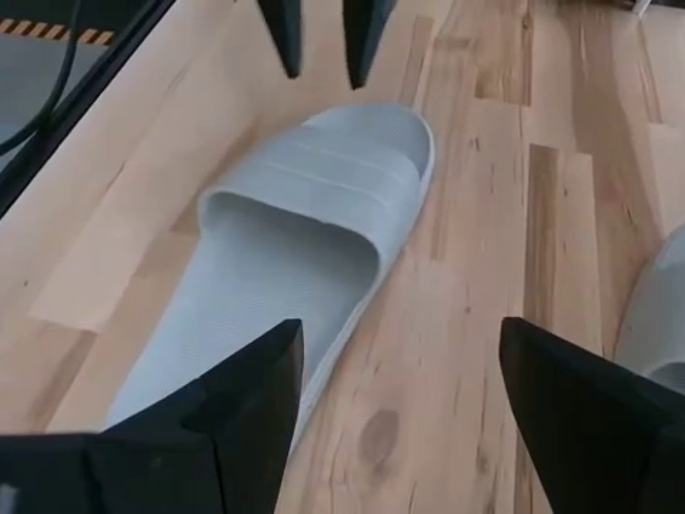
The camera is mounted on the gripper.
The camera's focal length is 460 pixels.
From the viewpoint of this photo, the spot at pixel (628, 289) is 26.3 cm away.
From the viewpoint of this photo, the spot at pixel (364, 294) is 22.9 cm away.
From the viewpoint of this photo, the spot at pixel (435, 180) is 30.7 cm away.
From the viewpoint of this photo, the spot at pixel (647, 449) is 5.7 cm away.
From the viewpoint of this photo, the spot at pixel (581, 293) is 26.1 cm away.
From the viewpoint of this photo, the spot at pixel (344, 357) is 24.2 cm away.
